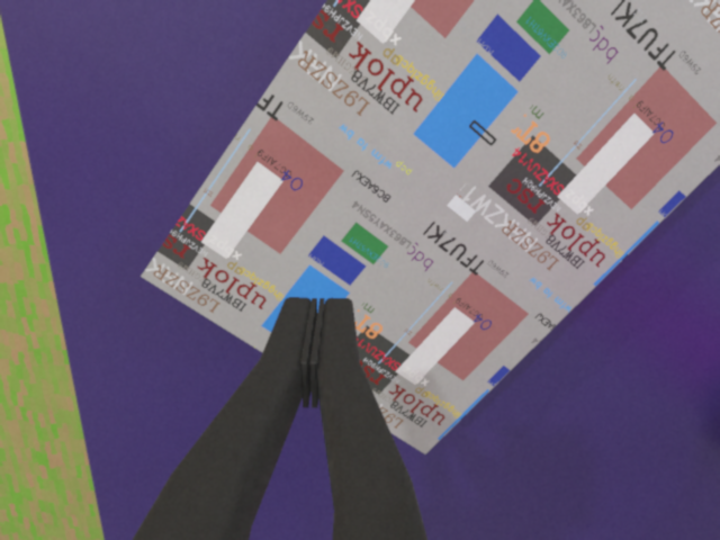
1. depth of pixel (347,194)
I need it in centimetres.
20.6 cm
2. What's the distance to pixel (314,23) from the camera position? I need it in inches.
7.2 in
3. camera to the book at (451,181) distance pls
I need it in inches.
8.1 in
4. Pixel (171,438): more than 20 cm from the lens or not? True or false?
True
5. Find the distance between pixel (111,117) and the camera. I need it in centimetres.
22.2 cm
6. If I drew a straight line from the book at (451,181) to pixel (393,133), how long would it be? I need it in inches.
1.3 in
